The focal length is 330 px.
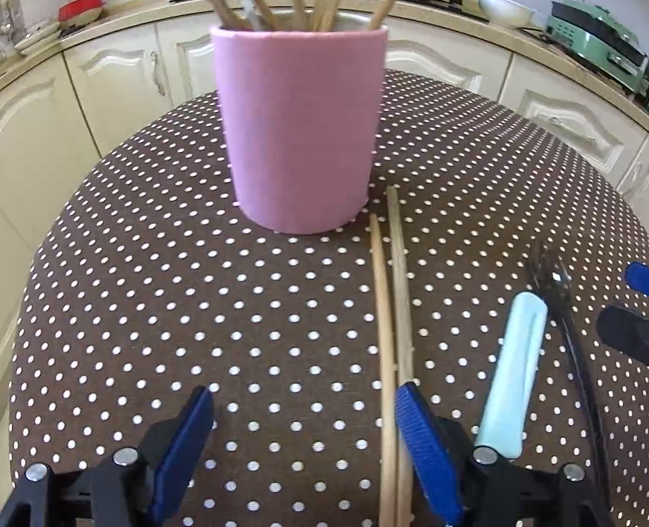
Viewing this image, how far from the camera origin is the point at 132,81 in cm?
74.6

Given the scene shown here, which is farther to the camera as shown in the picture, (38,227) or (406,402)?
(38,227)

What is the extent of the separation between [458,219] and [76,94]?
120.6 centimetres

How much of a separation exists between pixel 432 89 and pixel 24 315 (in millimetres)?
464

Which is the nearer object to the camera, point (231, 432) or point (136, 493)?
point (136, 493)

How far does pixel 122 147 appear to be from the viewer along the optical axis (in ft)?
0.824

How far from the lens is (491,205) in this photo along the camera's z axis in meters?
0.223

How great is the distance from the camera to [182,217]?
195mm

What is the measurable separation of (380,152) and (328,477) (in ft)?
0.735

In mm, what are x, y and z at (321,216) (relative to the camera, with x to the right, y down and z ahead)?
(-2, -27, 183)

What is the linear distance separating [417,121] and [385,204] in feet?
0.457

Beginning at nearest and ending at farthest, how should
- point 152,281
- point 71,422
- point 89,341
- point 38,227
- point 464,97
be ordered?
point 71,422 → point 89,341 → point 152,281 → point 464,97 → point 38,227

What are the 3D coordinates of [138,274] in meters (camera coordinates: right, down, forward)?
(-0.105, 0.004, 0.166)

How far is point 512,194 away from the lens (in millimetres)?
236

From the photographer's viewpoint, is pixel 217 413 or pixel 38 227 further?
pixel 38 227

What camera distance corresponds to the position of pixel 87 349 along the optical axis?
13.7cm

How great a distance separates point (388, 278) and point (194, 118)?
24.0cm

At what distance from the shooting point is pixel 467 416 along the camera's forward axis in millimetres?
130

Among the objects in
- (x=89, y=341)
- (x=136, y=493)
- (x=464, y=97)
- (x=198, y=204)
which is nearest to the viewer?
(x=136, y=493)

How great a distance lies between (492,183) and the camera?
24.1cm

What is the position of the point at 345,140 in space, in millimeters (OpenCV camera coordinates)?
(11, -60, 154)

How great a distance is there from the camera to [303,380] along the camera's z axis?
137 millimetres

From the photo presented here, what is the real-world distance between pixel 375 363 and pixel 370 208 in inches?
4.02
